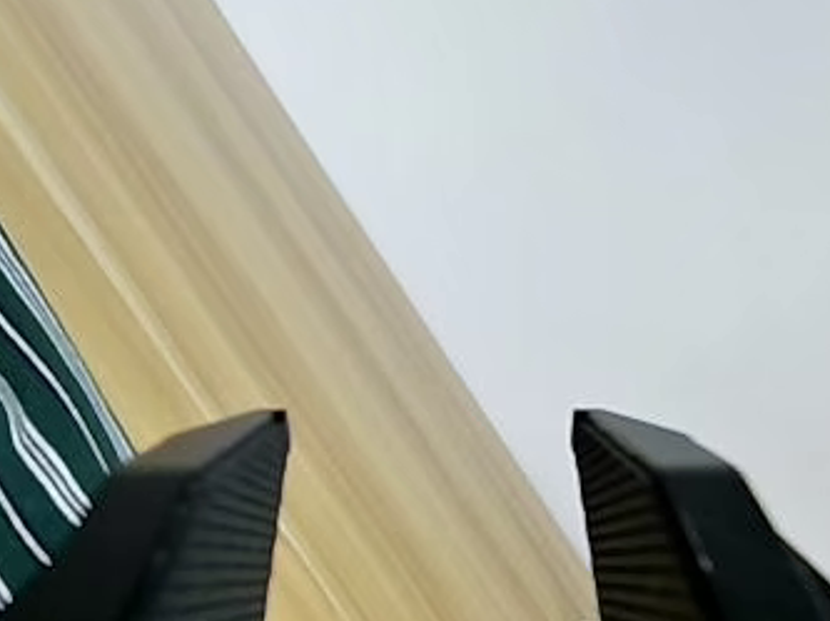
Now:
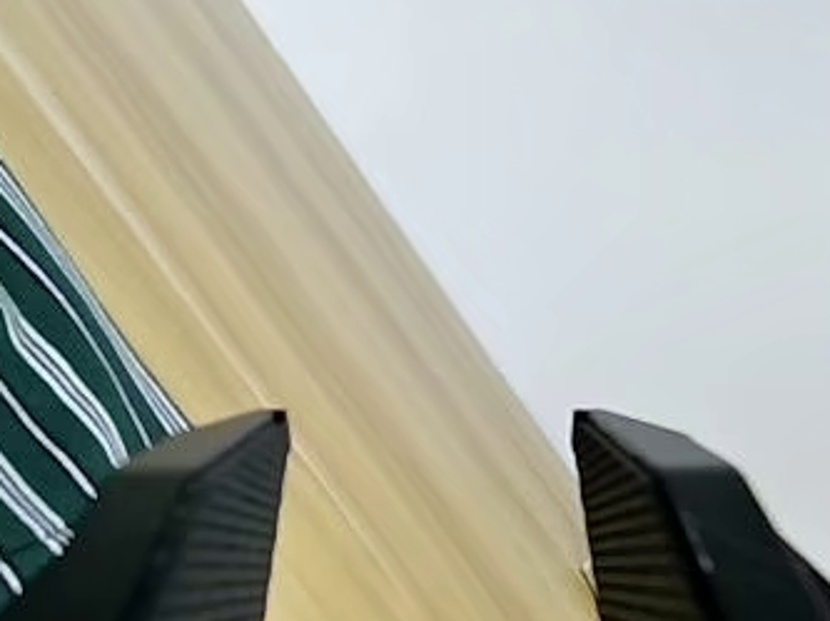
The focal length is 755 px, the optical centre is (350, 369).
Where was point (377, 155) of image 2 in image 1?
[377, 220]
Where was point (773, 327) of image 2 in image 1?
[766, 404]
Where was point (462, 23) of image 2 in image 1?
[462, 98]
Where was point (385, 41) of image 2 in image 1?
[387, 112]
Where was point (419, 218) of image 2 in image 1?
[417, 282]
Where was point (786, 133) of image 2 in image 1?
[778, 214]
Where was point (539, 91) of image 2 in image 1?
[536, 165]
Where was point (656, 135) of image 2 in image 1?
[651, 212]
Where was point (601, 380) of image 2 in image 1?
hidden
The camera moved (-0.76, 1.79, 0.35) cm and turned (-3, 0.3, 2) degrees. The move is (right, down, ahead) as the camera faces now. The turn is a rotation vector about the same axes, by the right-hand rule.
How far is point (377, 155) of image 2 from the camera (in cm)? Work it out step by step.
In image 1: (377, 220)
Lens distortion: small
Corrected for the turn = (377, 220) rotated by (3, -0.3, -2) degrees = (367, 178)
Shift in y = 178 - 155 = 23 px
Pixels from centre = 178 - 369 = -191 px
Depth = (focal length × move down - pixels from centre × move ahead) / shift = (755 × 1.79 - (-191) × 0.35) / 23 = (1351.45 - (-66.85)) / 23 = 1418.3 / 23 = 61.7 cm
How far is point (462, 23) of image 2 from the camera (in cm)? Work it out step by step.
In image 1: (462, 98)
Lens distortion: small
Corrected for the turn = (462, 98) rotated by (3, -0.3, -2) degrees = (450, 49)
Shift in y = 49 - 23 = 26 px
Pixels from centre = 49 - 369 = -320 px
Depth = (focal length × move down - pixels from centre × move ahead) / shift = (755 × 1.79 - (-320) × 0.35) / 26 = (1351.45 - (-112)) / 26 = 1463.45 / 26 = 56.3 cm
